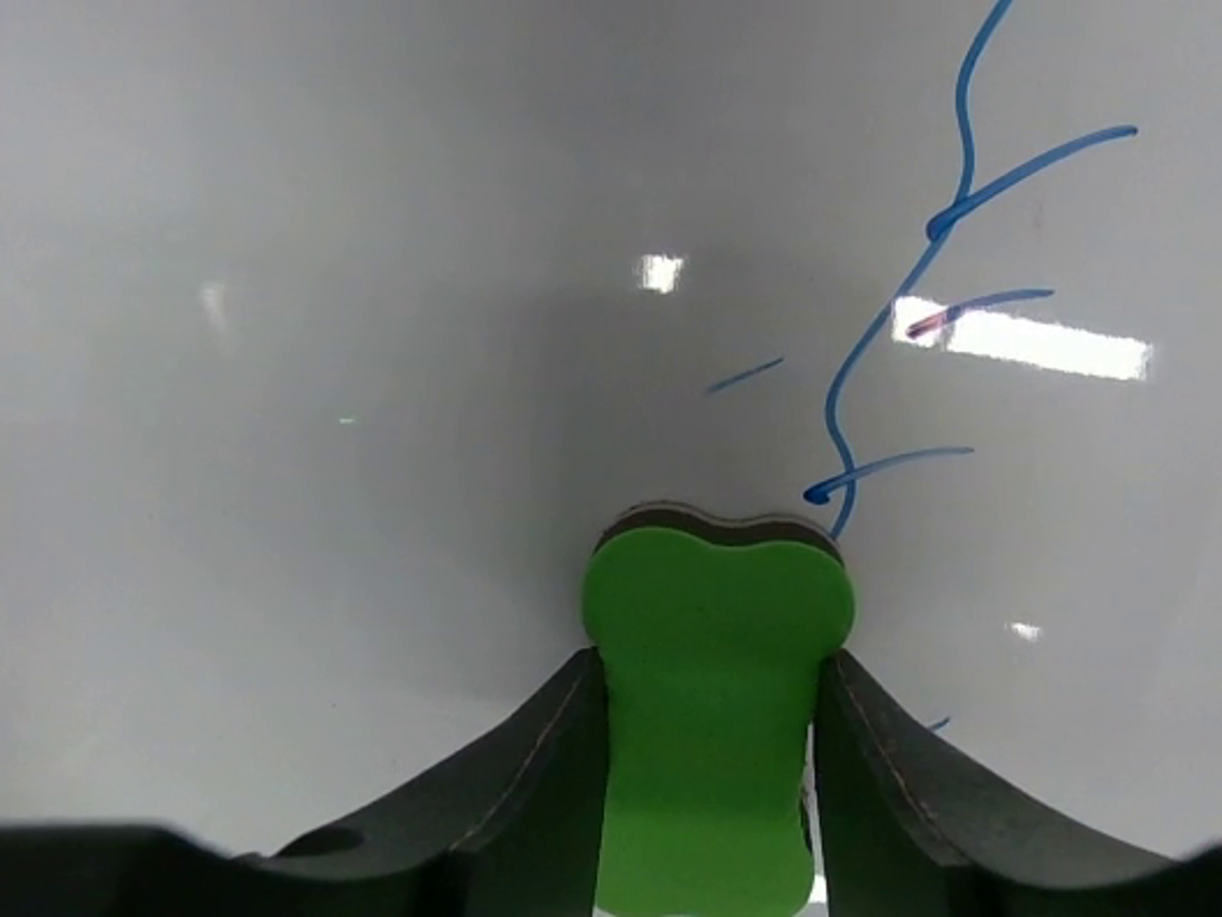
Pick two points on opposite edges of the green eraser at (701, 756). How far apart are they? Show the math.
True span ~ 6.8 cm
Edge pixels: (685, 915), (727, 521)
Apparent span = sqrt((727 - 685)**2 + (915 - 521)**2) = 396 px
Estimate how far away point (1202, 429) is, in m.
0.140
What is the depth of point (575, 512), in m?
0.149
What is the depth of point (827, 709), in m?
0.133
